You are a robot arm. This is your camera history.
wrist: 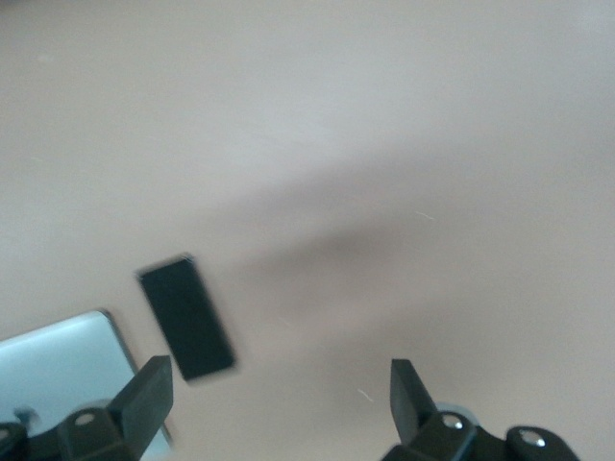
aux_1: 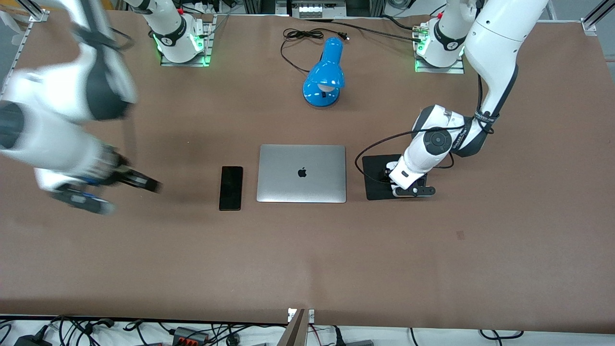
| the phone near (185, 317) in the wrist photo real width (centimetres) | 7.5 |
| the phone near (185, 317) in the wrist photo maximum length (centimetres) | 15.8 |
